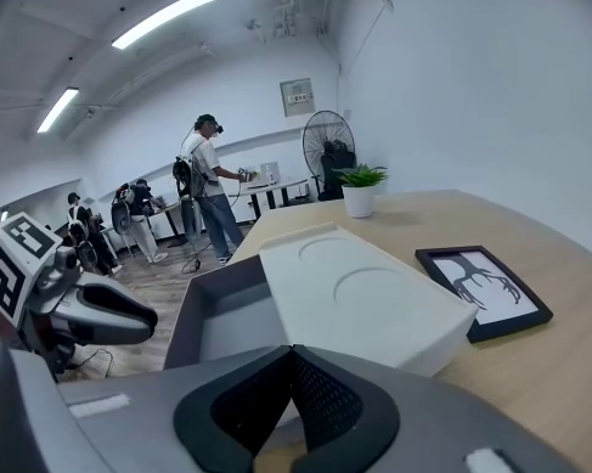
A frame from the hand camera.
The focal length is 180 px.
est. distance the point at (300, 144) to the box at (361, 287): 2.97 m
which farther the point at (404, 276) vs the point at (236, 161): the point at (236, 161)
further back: the point at (287, 237) or the box at (361, 287): the point at (287, 237)
